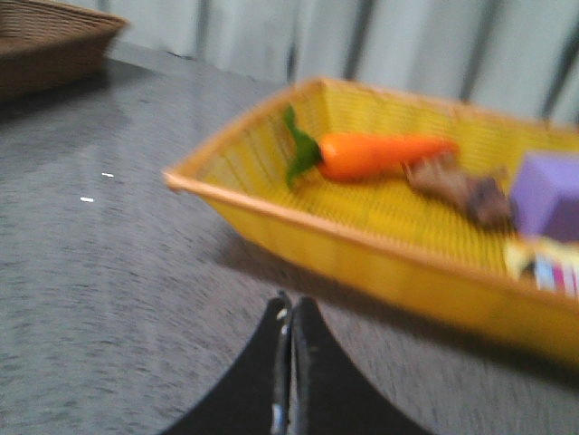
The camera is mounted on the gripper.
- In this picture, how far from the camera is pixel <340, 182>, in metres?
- 0.41 metres
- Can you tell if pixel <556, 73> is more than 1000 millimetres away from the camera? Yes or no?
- no
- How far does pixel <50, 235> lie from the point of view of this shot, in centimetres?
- 31 centimetres
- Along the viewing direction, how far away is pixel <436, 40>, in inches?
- 22 inches
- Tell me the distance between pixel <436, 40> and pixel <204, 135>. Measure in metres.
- 0.32 metres
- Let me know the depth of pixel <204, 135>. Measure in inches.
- 19 inches
